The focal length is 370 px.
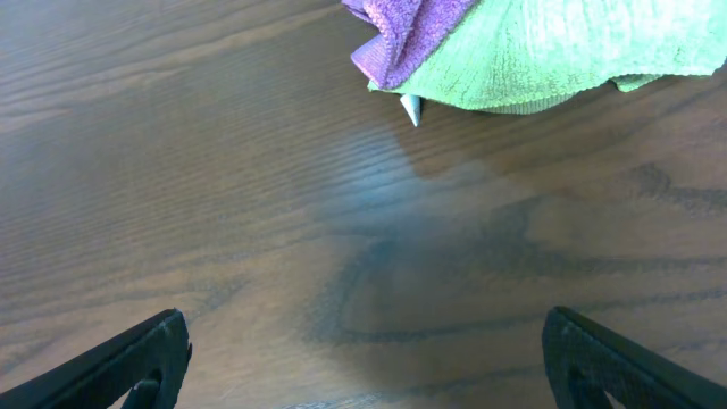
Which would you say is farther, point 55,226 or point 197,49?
point 197,49

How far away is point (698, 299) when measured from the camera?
5.99 inches

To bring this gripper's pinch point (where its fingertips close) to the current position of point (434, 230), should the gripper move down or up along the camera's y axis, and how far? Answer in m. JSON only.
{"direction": "up", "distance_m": 0.021}

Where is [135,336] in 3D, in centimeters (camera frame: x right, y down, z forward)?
(-4.7, 2.8, 7.6)

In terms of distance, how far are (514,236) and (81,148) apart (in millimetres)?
300

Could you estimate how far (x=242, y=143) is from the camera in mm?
238

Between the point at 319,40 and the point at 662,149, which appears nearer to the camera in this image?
the point at 662,149

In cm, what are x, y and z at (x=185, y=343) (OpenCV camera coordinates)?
(-4.6, 3.7, 9.6)

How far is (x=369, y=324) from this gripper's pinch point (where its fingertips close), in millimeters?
84

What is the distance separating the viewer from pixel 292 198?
0.701 feet

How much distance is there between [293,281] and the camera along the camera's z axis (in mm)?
192

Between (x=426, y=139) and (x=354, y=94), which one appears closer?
(x=426, y=139)

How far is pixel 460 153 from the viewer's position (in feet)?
0.67

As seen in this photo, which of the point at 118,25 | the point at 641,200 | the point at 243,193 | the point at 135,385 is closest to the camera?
the point at 135,385

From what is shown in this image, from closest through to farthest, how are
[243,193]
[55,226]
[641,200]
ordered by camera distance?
[641,200] → [243,193] → [55,226]

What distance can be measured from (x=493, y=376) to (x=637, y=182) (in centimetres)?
11.6

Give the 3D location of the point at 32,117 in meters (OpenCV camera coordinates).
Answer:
(-0.266, -0.069, 0.297)

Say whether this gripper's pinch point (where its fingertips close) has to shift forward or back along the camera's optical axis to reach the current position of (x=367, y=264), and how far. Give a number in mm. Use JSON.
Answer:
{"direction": "forward", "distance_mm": 93}

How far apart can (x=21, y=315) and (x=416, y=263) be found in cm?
23.6

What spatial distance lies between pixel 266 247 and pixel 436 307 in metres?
0.10

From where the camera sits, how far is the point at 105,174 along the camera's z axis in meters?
0.25

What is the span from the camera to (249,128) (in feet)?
0.80

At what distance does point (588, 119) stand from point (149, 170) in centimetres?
26.9

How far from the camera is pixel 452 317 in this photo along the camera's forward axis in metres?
0.17

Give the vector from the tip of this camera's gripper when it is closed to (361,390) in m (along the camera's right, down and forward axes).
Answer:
(0.001, 0.049, 0.070)

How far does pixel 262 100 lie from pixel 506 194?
167 millimetres

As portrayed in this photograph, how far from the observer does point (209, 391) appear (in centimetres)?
17.8
